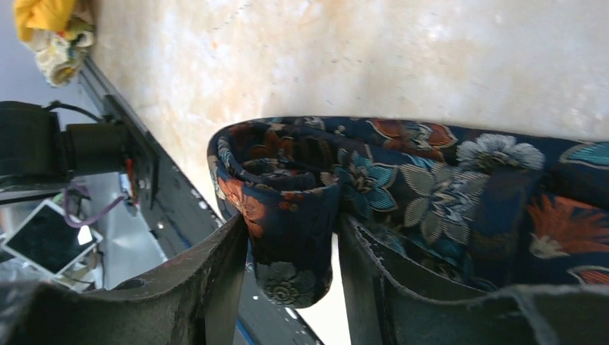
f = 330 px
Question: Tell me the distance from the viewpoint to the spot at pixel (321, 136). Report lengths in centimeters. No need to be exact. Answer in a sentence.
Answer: In camera coordinates, the spot at pixel (321, 136) has a depth of 15 cm.

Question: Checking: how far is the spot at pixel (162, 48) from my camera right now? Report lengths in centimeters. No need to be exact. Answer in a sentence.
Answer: Relative to the camera, the spot at pixel (162, 48) sits at a depth of 31 cm.

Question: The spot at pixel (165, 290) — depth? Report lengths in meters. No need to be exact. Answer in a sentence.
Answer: Looking through the camera, the spot at pixel (165, 290) is about 0.06 m away.

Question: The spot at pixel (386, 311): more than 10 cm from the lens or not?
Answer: Nope

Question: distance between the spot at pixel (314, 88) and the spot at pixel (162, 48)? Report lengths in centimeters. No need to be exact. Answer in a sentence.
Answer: The real-world distance between the spot at pixel (314, 88) and the spot at pixel (162, 48) is approximately 21 cm.

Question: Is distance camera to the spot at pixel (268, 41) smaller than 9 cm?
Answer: Nope

